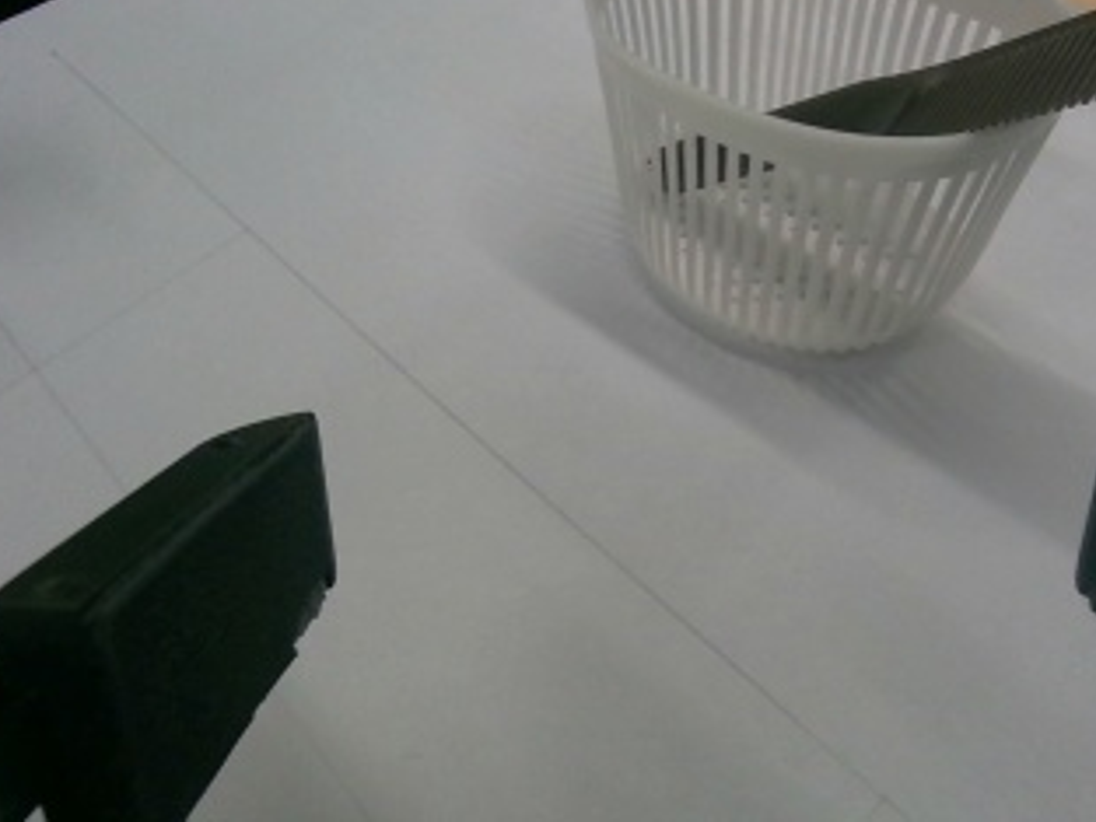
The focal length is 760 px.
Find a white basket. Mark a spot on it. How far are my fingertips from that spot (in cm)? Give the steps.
Where the fingertips would meet: at (692, 445), depth ≈ 11.2 cm
White basket: at (807, 253), depth ≈ 21.5 cm
Forward = object depth − fingertip depth = 21.5 − 11.2 = 10.3 cm
Right of the fingertips ≈ 4.1 cm
Down from the fingertips ≈ -4.8 cm
Straight-line distance = √(forward² + right² + down²) = √(10.3² + 4.1² + (-4.8)²) = 12.1 cm
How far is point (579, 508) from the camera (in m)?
0.23
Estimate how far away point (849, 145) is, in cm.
17.8
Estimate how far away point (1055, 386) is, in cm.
24.7
